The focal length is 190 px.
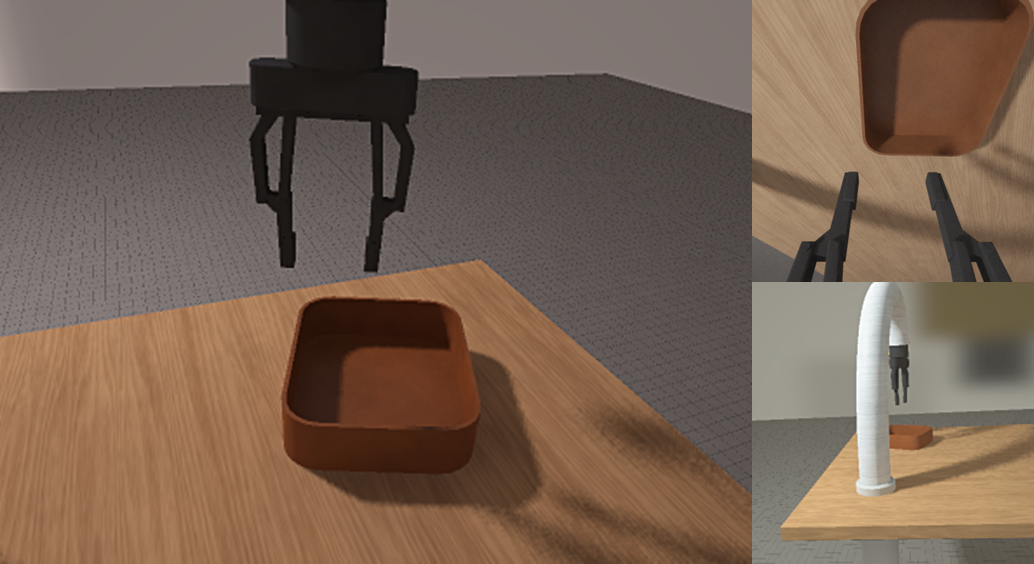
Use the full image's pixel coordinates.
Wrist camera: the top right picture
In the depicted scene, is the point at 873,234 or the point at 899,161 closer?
the point at 899,161

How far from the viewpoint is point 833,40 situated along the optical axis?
0.21 metres

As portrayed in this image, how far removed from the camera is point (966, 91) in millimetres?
256

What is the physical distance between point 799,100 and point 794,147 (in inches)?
3.67

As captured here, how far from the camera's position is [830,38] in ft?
0.69

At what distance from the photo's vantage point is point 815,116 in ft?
0.90

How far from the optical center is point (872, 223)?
0.48m

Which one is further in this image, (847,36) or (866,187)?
(866,187)

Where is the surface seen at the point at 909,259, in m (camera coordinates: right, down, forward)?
(0.056, 0.407, 0.644)

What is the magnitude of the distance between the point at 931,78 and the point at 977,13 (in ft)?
0.26

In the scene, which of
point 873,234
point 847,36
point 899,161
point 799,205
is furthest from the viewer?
point 873,234

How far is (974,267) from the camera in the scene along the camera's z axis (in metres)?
0.70

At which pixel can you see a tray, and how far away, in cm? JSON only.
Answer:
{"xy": [935, 71], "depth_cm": 23.7}

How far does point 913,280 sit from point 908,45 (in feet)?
3.01

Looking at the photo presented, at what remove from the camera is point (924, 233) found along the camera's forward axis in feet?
1.72

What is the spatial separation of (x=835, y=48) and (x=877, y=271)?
79.4cm

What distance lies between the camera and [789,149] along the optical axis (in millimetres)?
314

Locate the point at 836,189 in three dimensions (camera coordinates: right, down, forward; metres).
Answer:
(-0.120, 0.104, 0.390)
